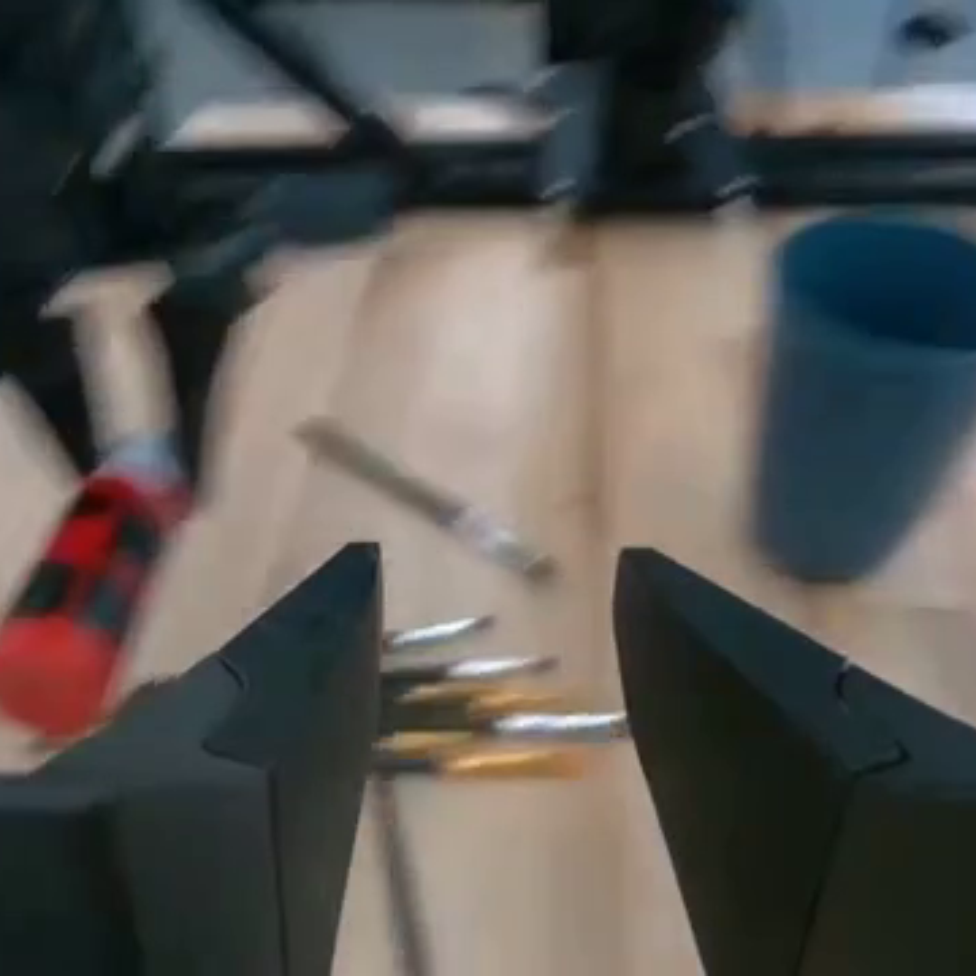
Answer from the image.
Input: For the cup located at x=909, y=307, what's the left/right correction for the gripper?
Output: 6.3 inches to the right
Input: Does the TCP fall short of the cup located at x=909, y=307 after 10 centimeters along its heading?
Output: Yes
